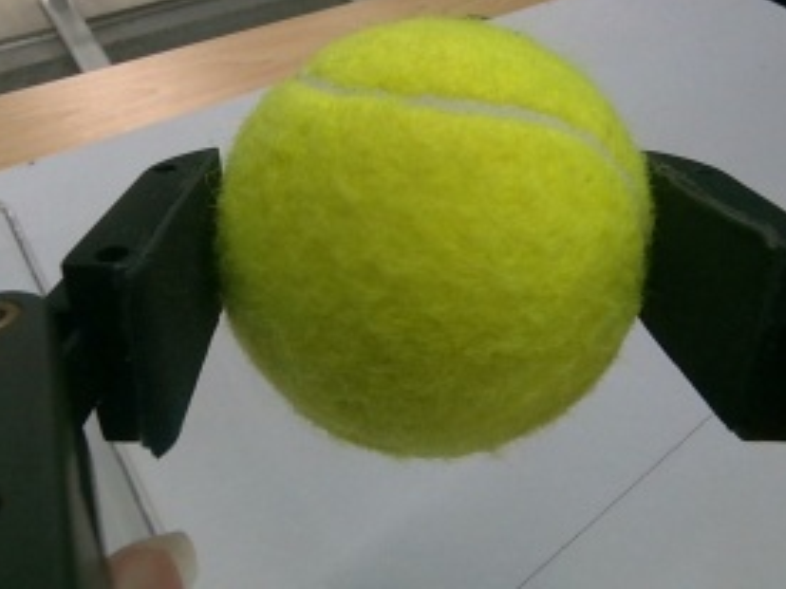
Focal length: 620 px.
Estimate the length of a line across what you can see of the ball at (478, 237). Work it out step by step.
Real size: about 6.7 cm
Edge pixels: (220, 237), (650, 237)
Size in the image = 650 - 220 = 430 px
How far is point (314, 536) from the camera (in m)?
0.21
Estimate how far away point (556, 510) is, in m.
0.23
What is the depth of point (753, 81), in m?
0.46
